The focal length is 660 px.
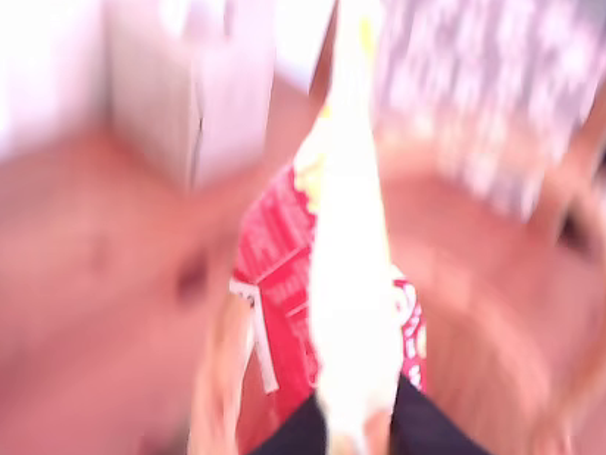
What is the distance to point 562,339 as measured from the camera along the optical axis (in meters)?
0.530

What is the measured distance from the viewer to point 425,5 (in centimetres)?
65.6

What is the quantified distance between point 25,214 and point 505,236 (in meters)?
0.416

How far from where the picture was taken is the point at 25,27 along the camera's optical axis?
560mm

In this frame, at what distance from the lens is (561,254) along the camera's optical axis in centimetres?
61.0

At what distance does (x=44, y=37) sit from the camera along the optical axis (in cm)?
57.8

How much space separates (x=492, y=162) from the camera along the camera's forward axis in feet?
2.165

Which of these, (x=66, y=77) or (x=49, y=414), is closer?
(x=49, y=414)

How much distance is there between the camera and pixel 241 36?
55.8 cm

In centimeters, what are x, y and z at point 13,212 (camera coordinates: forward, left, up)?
(54.0, 22.7, 1.1)

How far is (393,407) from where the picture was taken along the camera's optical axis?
105 mm

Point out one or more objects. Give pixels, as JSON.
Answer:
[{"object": "bag", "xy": [355, 270]}, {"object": "basket", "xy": [597, 314]}]

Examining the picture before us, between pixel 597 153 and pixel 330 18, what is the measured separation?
32.1 cm

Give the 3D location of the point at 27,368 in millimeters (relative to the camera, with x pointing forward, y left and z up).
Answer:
(440, 176, -91)

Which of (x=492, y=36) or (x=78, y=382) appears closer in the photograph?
(x=78, y=382)

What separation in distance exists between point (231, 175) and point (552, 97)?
30.4cm

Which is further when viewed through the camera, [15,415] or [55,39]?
[55,39]

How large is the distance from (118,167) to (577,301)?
41.9 cm
